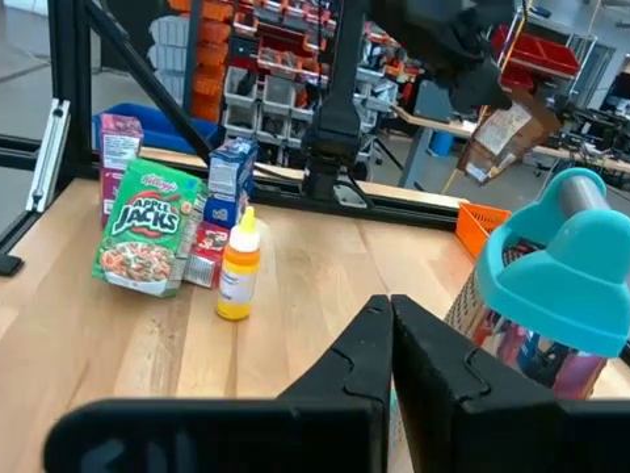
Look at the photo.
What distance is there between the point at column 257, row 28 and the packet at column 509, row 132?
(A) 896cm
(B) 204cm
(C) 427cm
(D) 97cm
B
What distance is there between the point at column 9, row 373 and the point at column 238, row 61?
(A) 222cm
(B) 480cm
A
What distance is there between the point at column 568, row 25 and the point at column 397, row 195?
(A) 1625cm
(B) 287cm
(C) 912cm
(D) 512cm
D
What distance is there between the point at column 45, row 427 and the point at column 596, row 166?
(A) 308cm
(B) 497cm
A
